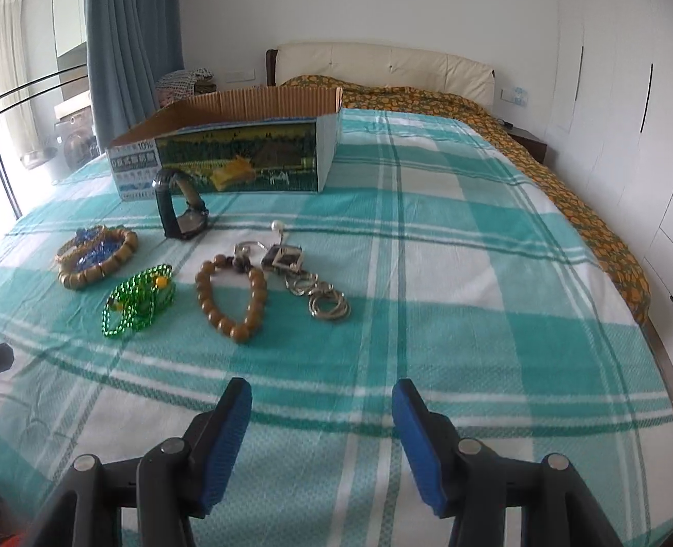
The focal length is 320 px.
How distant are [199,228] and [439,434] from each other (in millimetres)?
268

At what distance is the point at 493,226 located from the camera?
0.969ft

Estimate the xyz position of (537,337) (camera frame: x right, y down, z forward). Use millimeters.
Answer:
(141, 42, 186)

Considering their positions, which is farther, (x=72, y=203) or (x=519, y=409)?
(x=72, y=203)

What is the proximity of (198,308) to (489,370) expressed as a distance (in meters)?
0.194

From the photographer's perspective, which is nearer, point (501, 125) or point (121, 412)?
point (121, 412)

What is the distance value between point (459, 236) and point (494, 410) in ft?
0.561

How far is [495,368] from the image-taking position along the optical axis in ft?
0.553

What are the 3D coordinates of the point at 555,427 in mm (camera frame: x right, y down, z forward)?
(129, 84, 135)

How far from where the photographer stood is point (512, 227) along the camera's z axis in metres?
0.298

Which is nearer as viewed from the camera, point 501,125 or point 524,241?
point 524,241

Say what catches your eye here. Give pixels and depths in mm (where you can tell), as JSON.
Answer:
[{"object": "orange patterned cover", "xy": [580, 216], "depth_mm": 965}, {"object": "curtain", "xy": [135, 35]}]

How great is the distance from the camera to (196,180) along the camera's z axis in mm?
329

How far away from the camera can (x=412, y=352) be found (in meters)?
0.179

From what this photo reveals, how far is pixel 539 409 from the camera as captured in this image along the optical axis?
0.145m

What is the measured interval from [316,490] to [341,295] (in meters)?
0.122

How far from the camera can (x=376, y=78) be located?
6.536 ft

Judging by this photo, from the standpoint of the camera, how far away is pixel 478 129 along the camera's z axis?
1758mm
